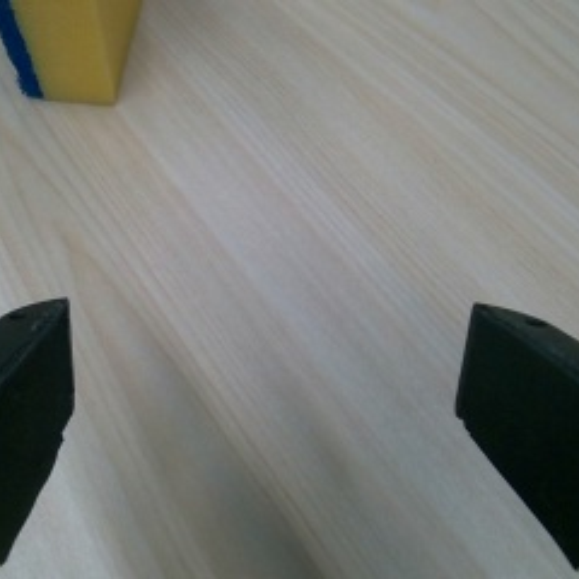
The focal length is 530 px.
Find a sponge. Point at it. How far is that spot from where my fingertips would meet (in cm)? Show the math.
Where the fingertips would meet: pixel (255, 319), depth ≈ 11.2 cm
Sponge: pixel (66, 37), depth ≈ 16.3 cm
Ahead = object depth − fingertip depth = 16.3 − 11.2 = 5.1 cm
Right of the fingertips ≈ -5.5 cm
Down from the fingertips ≈ -8.5 cm
Straight-line distance = √(ahead² + right² + down²) = √(5.1² + (-5.5)² + (-8.5)²) = 11.3 cm
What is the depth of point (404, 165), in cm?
17.7
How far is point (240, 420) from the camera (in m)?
0.143
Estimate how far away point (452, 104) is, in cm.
18.7
